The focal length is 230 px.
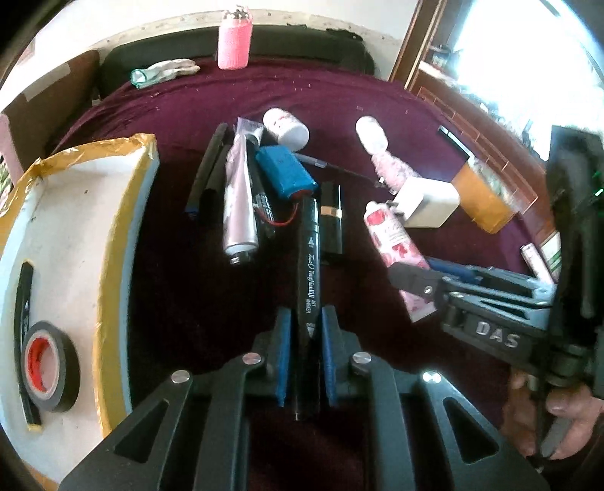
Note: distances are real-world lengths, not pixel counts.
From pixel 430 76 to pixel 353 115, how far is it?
1219 mm

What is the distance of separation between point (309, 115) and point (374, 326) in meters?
0.297

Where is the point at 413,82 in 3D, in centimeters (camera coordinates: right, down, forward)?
(72.0, -113.0, 107.9)

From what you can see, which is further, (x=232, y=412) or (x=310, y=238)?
(x=310, y=238)

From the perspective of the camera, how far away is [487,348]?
0.066 meters

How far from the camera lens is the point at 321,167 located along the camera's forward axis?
22.6 cm

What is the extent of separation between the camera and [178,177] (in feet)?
0.609

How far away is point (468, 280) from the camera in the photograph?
0.136 meters

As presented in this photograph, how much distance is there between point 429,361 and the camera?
5.39 inches

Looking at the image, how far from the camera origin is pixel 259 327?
0.430 feet

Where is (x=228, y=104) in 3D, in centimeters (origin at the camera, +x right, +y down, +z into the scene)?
(-11.4, -23.0, 28.6)

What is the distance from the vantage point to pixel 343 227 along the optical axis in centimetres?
17.0

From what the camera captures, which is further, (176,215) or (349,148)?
(349,148)

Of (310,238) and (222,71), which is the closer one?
(310,238)

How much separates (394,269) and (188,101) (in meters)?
0.383

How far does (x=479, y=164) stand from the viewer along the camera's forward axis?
0.256 metres

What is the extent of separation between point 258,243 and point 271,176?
2.74 inches

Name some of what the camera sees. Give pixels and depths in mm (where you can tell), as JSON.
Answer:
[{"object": "silver tube", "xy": [239, 204], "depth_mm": 146}, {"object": "black art marker", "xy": [309, 261], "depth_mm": 131}, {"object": "black tape roll", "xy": [50, 372]}, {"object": "white tray", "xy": [67, 234]}, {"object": "blue battery pack", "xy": [282, 172], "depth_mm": 187}]
